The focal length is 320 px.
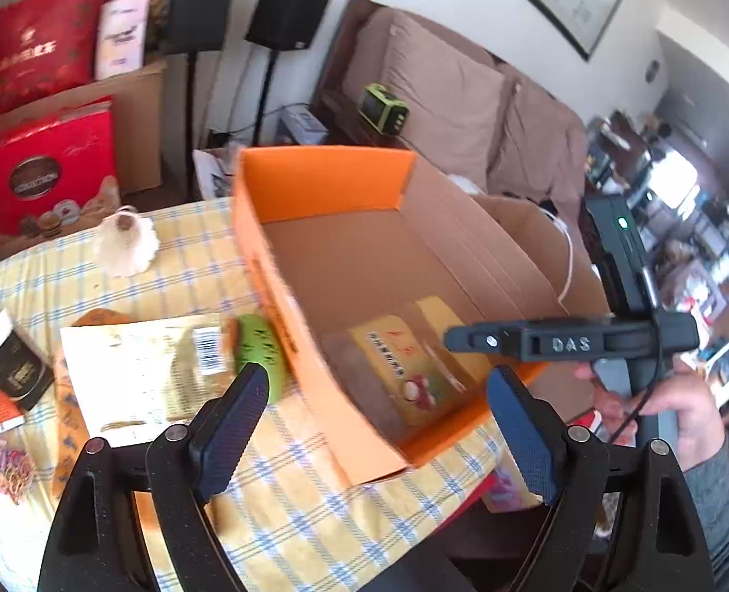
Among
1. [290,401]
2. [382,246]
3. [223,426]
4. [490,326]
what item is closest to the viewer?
[223,426]

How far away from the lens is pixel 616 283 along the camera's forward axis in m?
0.148

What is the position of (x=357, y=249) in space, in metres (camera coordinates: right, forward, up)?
(-0.009, 0.366, 0.054)

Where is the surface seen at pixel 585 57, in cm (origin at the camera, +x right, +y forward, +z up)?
(137.8, 120.1, 149.2)

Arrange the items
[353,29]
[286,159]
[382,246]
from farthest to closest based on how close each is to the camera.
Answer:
[353,29] > [382,246] > [286,159]

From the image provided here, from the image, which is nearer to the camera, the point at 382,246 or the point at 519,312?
the point at 519,312

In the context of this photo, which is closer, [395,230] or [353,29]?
[395,230]

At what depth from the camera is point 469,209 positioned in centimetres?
35.9

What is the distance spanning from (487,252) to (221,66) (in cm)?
87.9

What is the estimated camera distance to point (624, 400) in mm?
152

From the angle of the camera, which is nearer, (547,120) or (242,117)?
(242,117)

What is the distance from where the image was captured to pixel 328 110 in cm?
83.4

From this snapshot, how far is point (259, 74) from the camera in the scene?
746 millimetres

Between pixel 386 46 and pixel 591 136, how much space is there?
234.5cm

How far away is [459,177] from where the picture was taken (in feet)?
2.869

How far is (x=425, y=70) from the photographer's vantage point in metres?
0.744

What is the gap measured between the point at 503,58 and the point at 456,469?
63.55 inches

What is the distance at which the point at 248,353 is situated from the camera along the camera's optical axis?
22.0cm

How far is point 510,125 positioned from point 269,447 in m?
1.388

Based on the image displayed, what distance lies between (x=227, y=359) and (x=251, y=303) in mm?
89

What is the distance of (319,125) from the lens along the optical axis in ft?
2.716

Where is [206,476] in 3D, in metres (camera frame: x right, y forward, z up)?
(-0.039, 0.062, -0.045)

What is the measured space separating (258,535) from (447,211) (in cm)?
39.0
